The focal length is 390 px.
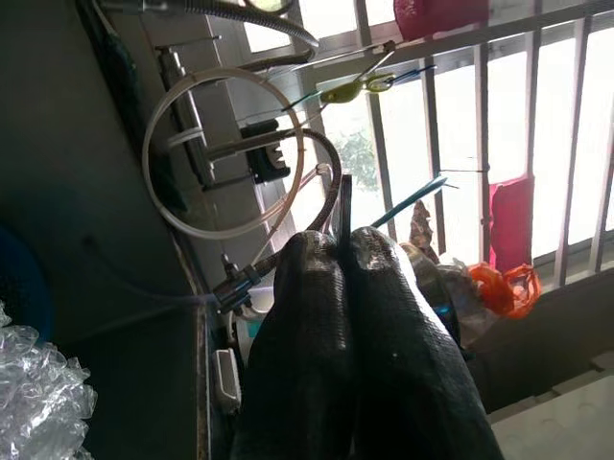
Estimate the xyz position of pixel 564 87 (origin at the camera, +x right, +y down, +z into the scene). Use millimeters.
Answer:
(494, -279, 745)

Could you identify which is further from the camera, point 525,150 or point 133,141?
point 525,150

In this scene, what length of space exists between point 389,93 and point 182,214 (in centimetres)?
37.9

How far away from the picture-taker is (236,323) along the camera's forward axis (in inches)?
24.22

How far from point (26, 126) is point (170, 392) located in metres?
0.348

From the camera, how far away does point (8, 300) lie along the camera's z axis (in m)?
0.464

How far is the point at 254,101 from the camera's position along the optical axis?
570 millimetres

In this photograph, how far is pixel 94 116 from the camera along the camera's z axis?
1.499 feet

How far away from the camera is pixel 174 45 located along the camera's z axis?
470 mm

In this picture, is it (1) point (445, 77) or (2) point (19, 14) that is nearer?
(2) point (19, 14)

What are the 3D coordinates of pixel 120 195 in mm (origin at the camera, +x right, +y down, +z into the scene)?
(-247, -47, 498)

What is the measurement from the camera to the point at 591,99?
0.789 m

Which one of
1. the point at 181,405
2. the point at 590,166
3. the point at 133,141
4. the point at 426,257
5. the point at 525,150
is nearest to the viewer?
the point at 181,405

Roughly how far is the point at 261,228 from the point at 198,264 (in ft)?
0.375

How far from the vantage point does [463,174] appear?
721 mm

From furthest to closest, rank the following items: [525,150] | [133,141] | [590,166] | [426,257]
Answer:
[590,166] > [525,150] > [426,257] > [133,141]

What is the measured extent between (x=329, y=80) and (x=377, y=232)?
522 millimetres

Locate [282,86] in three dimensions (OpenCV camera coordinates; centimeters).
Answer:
(-4.0, -20.4, 54.4)

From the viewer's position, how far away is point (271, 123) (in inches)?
22.16

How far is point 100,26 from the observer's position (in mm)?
448

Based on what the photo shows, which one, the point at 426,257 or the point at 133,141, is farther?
the point at 426,257

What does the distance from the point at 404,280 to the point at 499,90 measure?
75.2 cm

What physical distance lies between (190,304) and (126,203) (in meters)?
0.171
